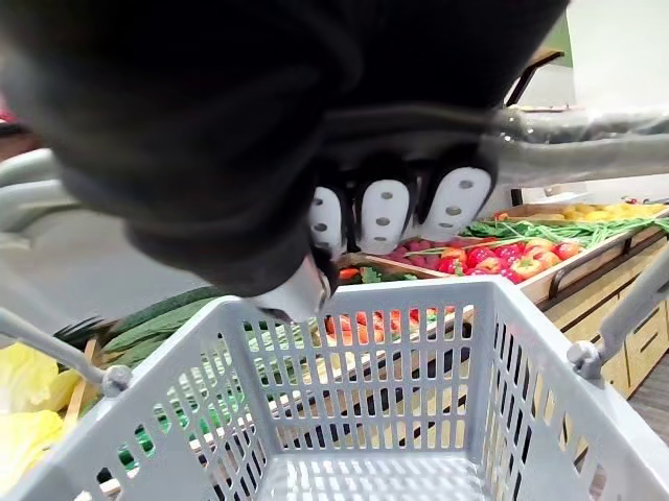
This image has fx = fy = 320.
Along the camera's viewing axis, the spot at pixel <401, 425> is 33.0 cm out.
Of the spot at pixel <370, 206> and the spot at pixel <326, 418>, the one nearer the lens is the spot at pixel <370, 206>.
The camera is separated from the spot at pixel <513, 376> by 21.5 cm.
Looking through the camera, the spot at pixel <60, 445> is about 14.1 cm away.
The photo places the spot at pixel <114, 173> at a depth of 5.2 cm.
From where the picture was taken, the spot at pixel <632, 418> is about 10.5 cm away.
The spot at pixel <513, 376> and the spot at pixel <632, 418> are 11.4 cm apart.
